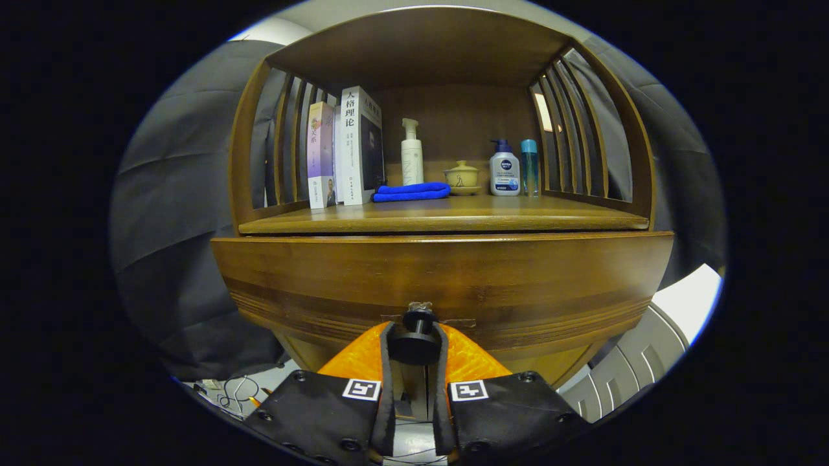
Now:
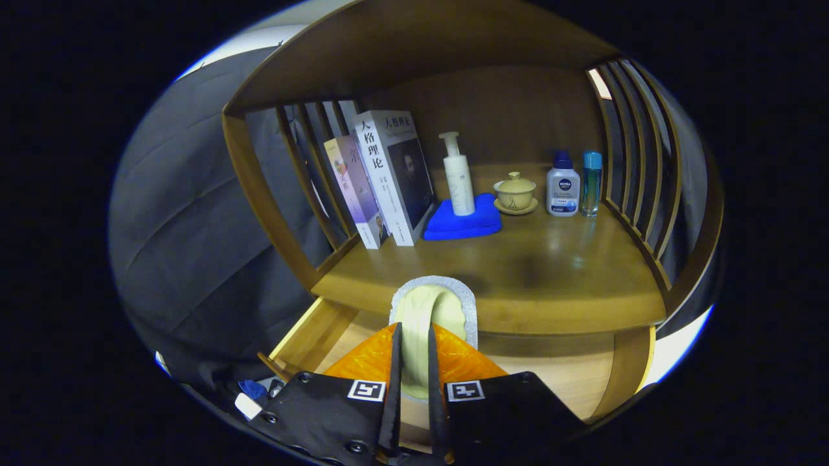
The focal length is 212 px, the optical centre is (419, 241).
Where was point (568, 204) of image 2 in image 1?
[511, 183]
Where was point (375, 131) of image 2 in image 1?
[357, 99]
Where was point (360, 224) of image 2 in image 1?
[313, 178]
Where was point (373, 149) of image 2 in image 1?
[350, 112]
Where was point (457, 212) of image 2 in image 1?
[407, 183]
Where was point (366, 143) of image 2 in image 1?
[346, 107]
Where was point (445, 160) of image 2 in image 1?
[403, 142]
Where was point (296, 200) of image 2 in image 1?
hidden
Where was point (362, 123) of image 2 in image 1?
[349, 93]
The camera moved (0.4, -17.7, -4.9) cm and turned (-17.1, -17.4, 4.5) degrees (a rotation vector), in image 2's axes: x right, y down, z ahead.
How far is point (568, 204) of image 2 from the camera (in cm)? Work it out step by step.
Same point in image 1: (511, 183)
Lens distortion: too large to triangulate
Depth ≈ 31.2 cm
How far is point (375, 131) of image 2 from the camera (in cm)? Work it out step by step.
Same point in image 1: (357, 99)
Lens distortion: too large to triangulate
Depth ≈ 26.3 cm
